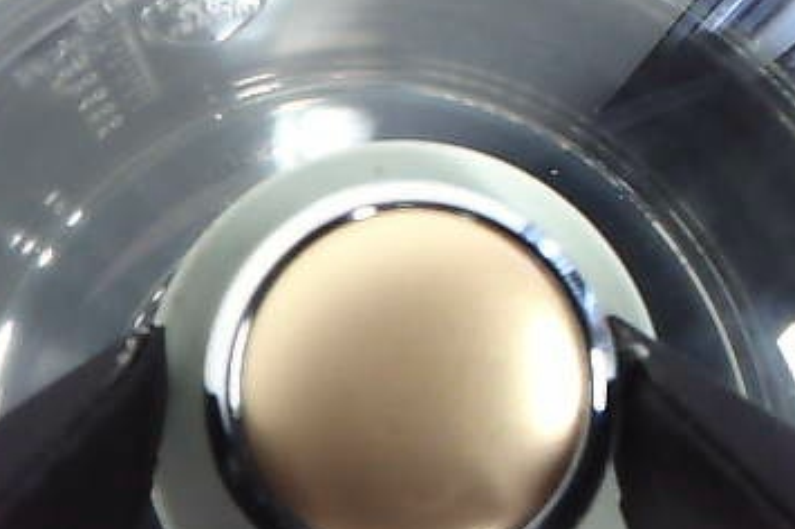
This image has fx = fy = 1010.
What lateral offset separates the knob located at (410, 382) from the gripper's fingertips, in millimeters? Roughly 3 millimetres right.
